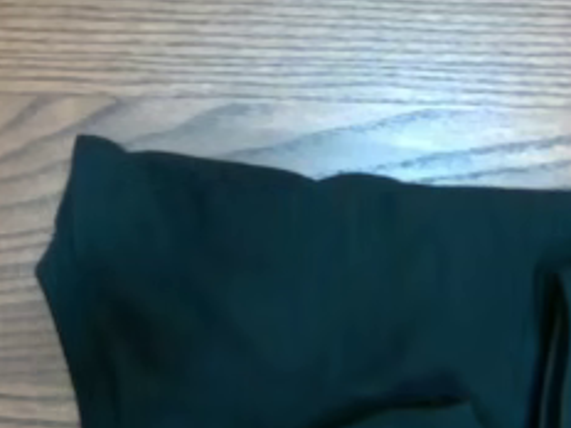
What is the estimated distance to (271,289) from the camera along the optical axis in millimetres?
325

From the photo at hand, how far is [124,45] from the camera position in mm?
340

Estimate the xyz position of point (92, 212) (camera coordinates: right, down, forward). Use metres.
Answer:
(-0.080, -0.001, 0.331)

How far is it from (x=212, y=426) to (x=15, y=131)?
0.147 metres

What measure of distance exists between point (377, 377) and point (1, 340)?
0.154 m

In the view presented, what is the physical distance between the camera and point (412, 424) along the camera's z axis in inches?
12.50

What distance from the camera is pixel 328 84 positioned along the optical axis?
34.2cm

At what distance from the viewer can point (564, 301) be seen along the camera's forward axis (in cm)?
32.4

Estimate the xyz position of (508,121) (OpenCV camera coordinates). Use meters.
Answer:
(0.096, -0.040, 0.344)

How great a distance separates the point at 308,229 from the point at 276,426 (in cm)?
7.8

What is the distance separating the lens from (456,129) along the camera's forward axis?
0.343 metres

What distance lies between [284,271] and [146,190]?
0.066 metres

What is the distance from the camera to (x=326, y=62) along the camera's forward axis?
343mm

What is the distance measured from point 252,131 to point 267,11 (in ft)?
0.176

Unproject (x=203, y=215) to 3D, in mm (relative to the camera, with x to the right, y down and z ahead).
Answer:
(-34, 0, 328)

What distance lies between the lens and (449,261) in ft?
1.100

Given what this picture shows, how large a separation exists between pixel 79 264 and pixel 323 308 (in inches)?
3.98

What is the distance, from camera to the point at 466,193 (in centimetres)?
33.8
